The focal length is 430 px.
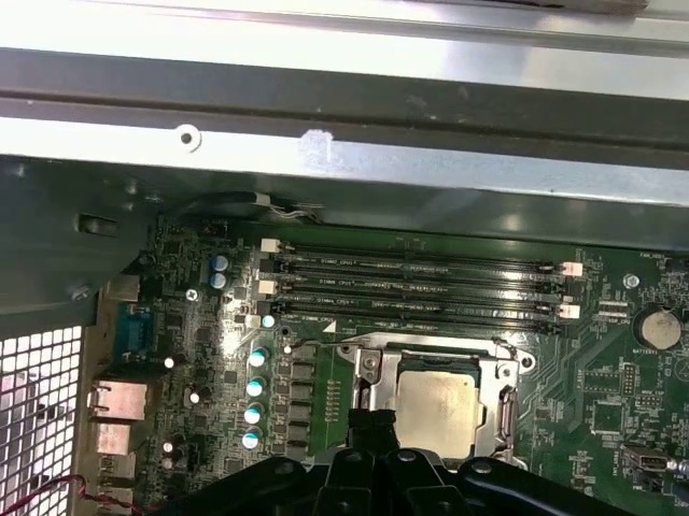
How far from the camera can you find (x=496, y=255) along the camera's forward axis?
0.724 feet

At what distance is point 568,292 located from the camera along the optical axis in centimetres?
20.5

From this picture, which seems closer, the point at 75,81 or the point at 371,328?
the point at 75,81

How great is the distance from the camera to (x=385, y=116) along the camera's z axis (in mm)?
73

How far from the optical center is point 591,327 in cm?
22.2

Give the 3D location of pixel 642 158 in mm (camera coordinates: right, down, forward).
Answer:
(53, -18, 74)

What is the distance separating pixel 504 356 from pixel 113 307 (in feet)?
0.643

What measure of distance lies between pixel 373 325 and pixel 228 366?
0.255ft

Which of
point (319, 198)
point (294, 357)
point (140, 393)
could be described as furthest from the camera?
point (294, 357)

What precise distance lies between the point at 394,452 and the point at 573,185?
3.24 inches

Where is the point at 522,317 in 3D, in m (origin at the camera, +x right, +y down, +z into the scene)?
(0.093, 0.028, 0.220)

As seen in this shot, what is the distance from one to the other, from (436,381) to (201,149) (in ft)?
0.573

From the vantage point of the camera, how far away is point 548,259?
220mm

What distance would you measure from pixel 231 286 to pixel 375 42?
0.165 meters

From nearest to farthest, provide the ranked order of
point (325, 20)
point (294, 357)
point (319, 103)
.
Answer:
point (319, 103), point (294, 357), point (325, 20)

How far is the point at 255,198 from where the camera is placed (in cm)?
17.7

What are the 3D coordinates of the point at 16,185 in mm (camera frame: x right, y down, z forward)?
(-82, -19, 106)

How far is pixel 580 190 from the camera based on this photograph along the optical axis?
0.074 meters

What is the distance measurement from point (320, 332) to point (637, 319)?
165 millimetres

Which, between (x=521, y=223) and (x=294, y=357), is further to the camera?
(x=294, y=357)

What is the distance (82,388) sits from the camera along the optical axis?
18.7 cm

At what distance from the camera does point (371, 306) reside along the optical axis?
221mm

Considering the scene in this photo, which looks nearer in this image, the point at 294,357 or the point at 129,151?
the point at 129,151
